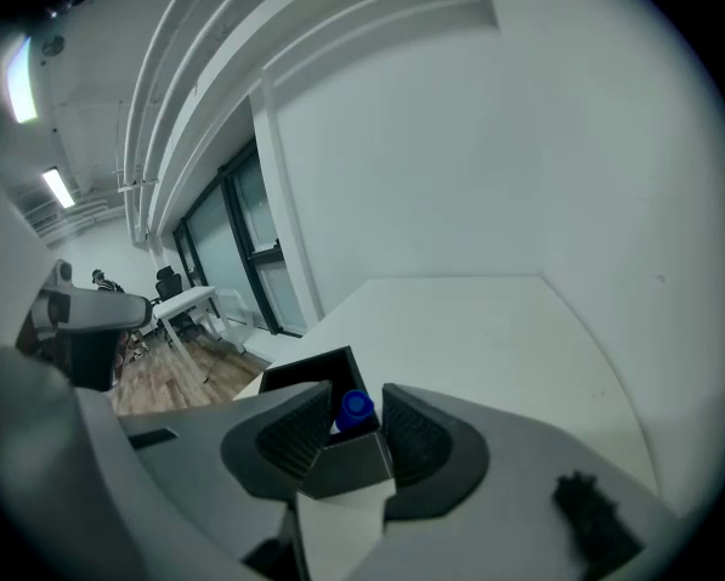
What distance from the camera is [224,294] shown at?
7.375 feet

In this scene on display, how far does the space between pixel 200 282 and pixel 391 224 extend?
3.62 metres

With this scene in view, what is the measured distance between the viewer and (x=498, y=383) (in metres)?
0.20

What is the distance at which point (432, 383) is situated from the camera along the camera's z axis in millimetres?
230

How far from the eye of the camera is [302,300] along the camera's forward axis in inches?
36.77

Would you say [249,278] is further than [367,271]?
Yes

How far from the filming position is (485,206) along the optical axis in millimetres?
450

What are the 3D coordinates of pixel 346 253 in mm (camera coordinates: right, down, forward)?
(-64, -151, 737)

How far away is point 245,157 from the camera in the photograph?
1.03m

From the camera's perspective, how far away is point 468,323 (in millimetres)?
332

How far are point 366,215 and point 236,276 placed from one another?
1909mm

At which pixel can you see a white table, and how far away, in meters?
[192, 299], 1.262 meters

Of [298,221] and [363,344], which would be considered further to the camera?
[298,221]

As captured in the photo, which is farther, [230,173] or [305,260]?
[230,173]

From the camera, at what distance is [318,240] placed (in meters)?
0.78

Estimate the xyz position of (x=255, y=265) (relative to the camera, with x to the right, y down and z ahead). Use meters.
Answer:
(-1.009, -0.237, 1.574)

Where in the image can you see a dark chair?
[165,278]

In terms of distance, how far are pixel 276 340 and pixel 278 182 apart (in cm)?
148.1

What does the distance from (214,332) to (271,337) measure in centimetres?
104.9
